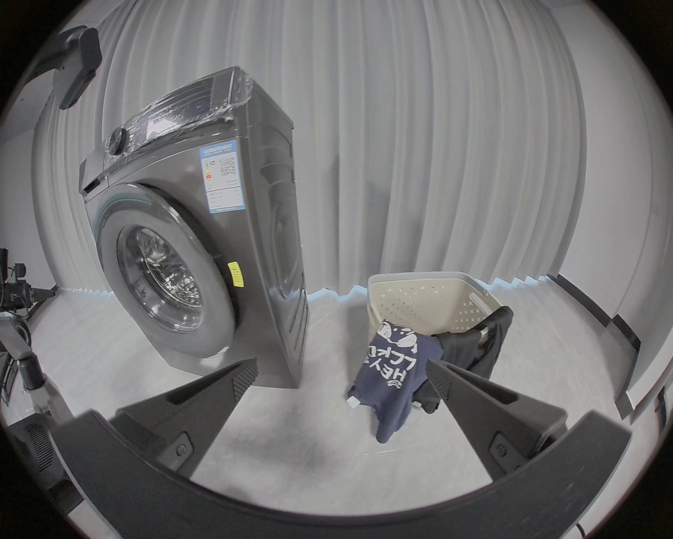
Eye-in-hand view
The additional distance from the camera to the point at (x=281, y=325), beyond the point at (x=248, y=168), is seventeen centimetres.
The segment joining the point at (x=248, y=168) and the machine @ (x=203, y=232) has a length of fourteen centimetres.
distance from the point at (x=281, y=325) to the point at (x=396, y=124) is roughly eighty-four centimetres
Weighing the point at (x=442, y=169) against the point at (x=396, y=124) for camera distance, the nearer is the point at (x=396, y=124).
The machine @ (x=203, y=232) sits twenty-eight centimetres from the camera.
